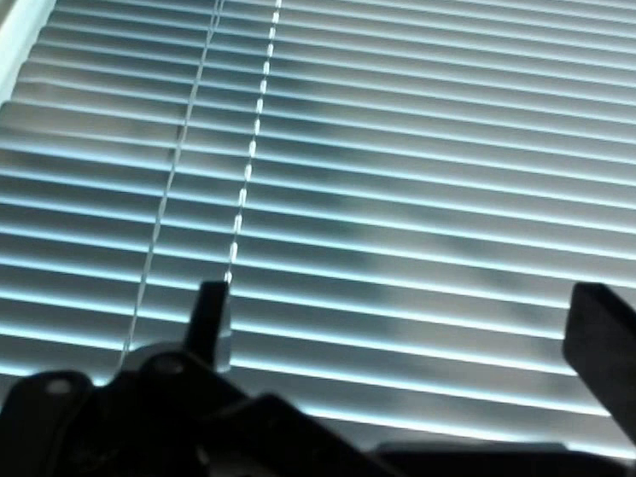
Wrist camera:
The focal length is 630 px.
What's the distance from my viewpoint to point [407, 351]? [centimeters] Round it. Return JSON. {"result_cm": 37}
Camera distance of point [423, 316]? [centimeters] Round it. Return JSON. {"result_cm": 39}
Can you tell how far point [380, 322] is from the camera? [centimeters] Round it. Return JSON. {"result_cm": 38}
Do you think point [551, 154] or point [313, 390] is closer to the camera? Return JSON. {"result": "point [313, 390]"}
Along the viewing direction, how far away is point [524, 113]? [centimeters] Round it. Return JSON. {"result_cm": 51}
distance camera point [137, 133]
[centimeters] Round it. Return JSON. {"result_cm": 44}
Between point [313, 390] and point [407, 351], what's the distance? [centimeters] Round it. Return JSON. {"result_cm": 6}
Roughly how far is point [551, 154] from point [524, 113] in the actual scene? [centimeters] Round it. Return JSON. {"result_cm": 4}
